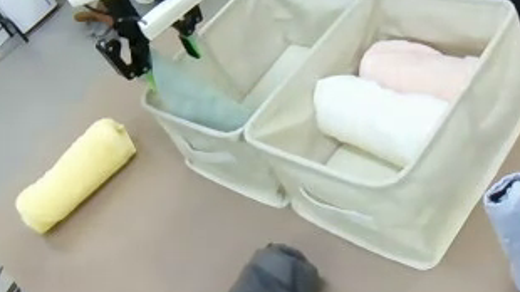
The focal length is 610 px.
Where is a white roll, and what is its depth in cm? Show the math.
Pixel: (388, 123)
Endpoints: (367, 151), (384, 88)
Size in pixels = √((384 - 367)² + (151 - 88)²) = 65 px
Physical size ≈ 7.5 cm
Depth = focal length · physical size / size in pixels = 610 · 7.5 / 65 = 70.4 cm
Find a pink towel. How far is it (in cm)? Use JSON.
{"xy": [411, 67], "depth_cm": 73.6}
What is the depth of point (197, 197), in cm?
84.9
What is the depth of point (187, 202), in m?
0.85
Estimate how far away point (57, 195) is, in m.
0.90
